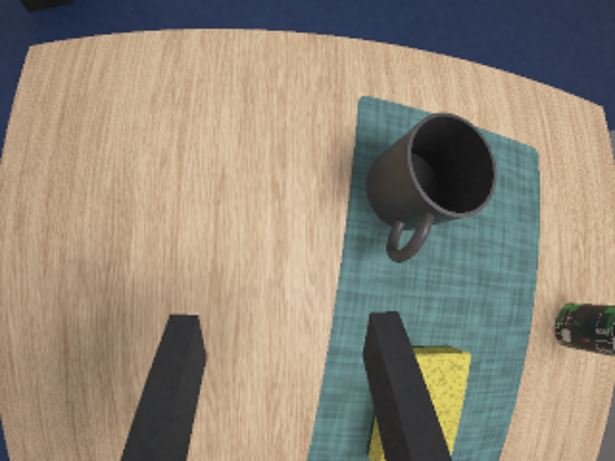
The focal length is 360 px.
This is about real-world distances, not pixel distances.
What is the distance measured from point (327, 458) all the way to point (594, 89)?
100.97 inches

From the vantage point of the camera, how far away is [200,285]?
0.943 feet

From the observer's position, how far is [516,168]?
0.354m

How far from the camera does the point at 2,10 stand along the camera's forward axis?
3.695 feet

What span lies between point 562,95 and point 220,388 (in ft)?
1.790

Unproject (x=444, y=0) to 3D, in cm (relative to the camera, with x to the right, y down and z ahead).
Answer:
(73.9, -118.6, 151.4)

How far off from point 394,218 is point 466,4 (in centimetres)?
190.2

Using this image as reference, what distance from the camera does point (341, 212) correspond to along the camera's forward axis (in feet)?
1.029

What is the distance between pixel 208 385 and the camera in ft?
0.917

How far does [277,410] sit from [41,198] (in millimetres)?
292

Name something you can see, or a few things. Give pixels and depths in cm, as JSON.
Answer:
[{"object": "can", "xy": [612, 331], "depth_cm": 25.7}, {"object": "mug", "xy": [442, 175], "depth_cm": 31.7}]

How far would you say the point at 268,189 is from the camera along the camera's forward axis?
12.01 inches

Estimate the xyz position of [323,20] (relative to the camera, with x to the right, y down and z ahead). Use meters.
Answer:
(0.086, -0.913, 1.376)

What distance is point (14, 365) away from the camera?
0.808 ft

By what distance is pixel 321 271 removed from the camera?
1.003 feet
